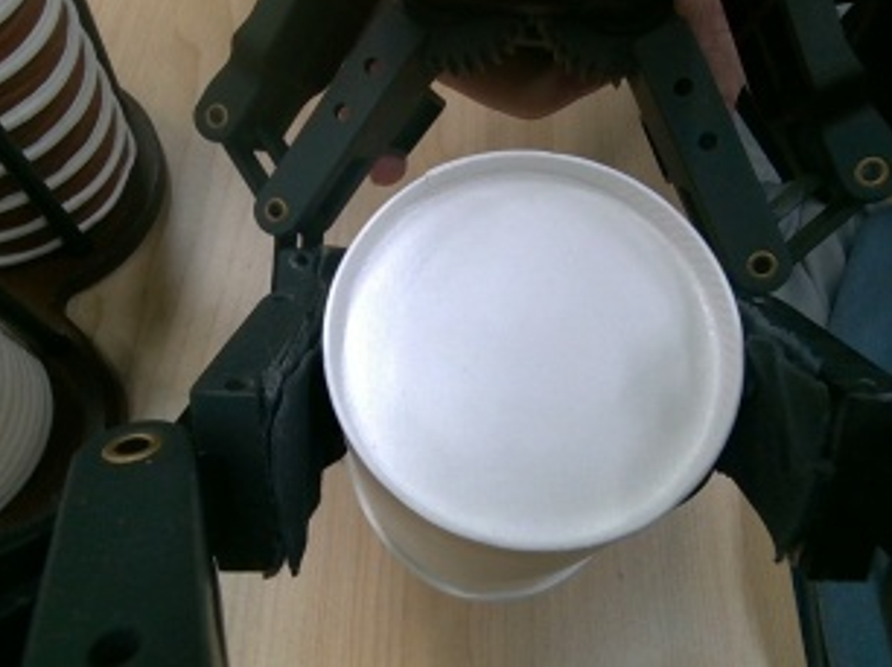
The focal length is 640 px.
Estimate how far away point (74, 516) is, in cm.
5.9
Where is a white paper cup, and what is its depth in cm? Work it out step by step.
Location: (534, 345)
Endpoints: (411, 185), (632, 531)
Span in pixels = sqrt((632 - 411)^2 + (531 - 185)^2) = 411 px
Physical span: about 5.3 cm
Depth = focal length * physical span / span in pixels = 640 * 5.3 / 411 = 8.3 cm
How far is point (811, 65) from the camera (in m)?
0.11
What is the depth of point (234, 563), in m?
0.08
